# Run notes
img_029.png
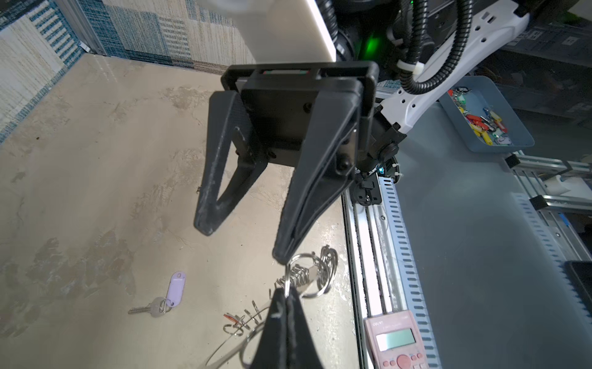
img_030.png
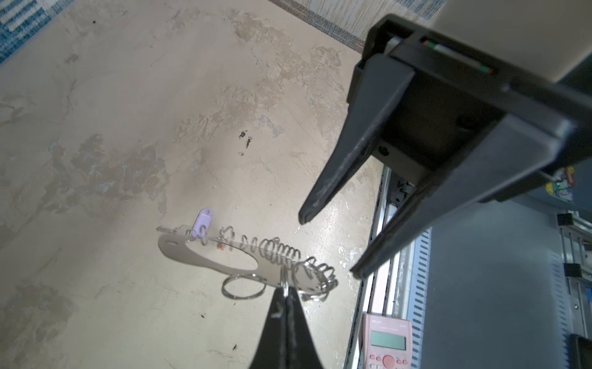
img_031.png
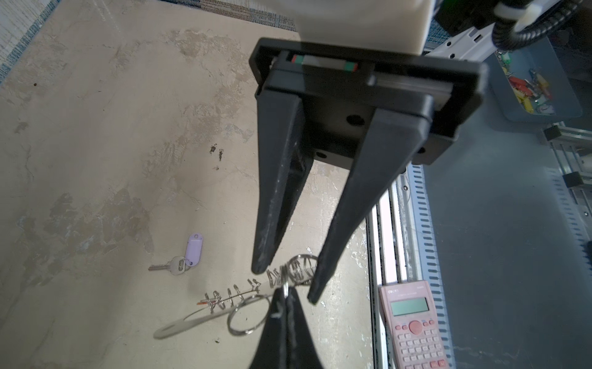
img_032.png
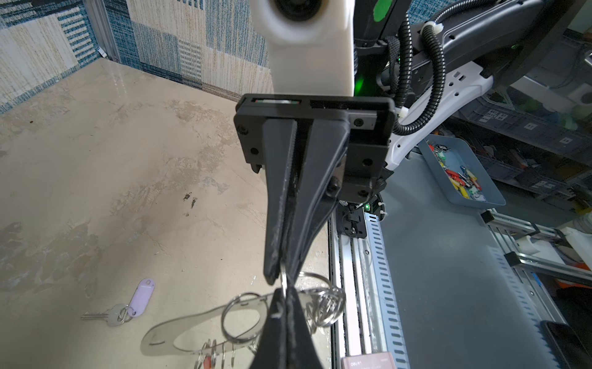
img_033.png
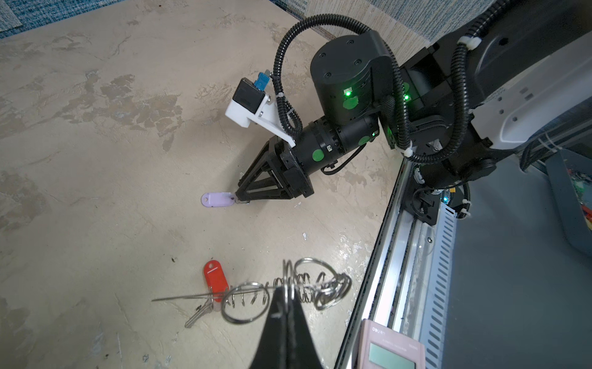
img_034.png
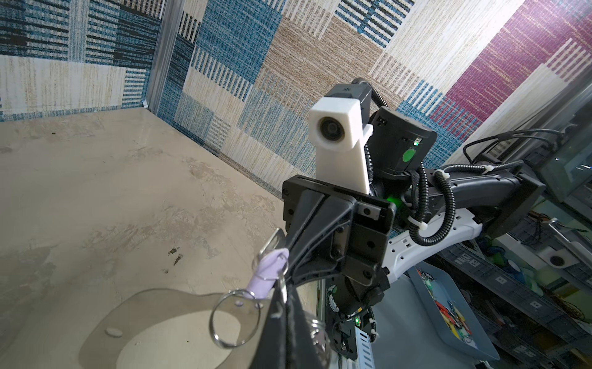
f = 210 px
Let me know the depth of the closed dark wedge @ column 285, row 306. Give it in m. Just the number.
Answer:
0.079
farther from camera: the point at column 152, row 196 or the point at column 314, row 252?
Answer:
point at column 152, row 196
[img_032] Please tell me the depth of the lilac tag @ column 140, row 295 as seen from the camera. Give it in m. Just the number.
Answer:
0.305
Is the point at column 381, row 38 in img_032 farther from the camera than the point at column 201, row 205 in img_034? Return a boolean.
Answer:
false
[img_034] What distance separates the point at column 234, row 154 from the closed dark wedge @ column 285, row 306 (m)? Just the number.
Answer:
0.681
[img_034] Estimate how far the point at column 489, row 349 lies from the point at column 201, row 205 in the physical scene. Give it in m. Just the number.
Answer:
0.894
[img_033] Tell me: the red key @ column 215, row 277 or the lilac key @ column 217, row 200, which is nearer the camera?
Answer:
red key
